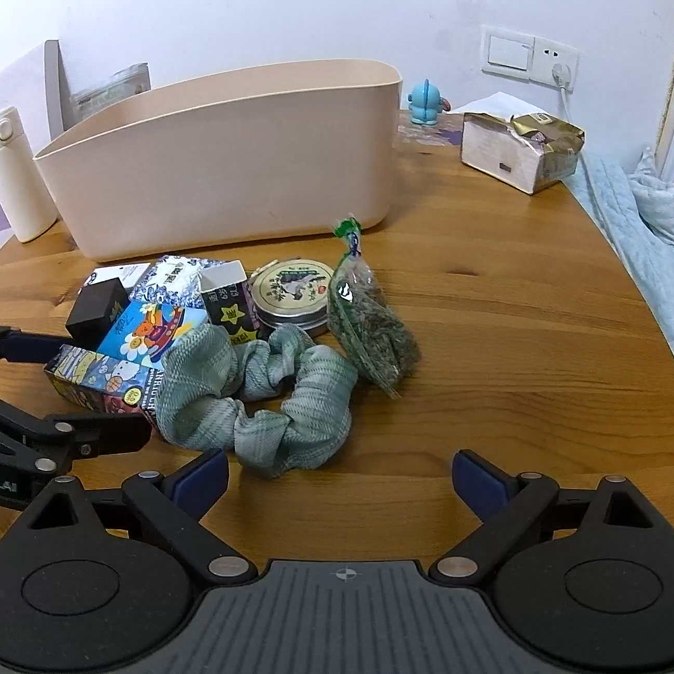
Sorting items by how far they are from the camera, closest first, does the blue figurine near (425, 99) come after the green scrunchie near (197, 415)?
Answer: Yes
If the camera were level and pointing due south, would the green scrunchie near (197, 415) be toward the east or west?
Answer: East
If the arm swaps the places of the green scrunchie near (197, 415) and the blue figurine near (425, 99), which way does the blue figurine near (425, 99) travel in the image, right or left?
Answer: Left
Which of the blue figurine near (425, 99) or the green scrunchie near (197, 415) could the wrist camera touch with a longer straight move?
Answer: The blue figurine
